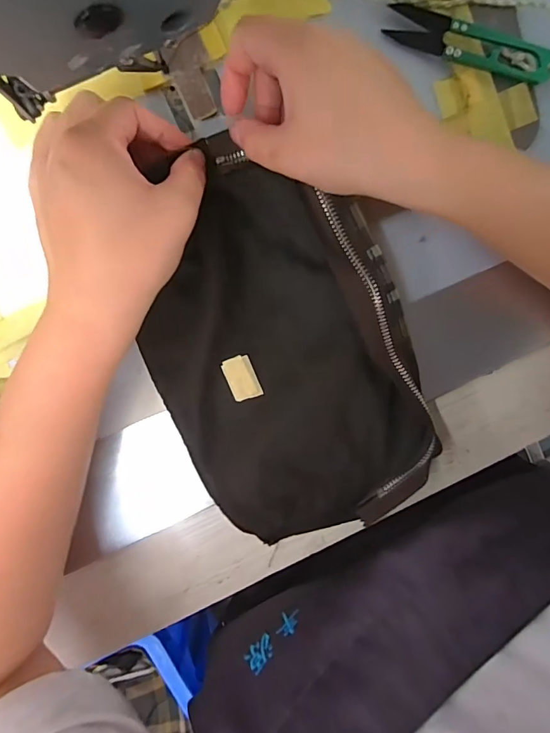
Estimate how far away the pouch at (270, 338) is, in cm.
26.9
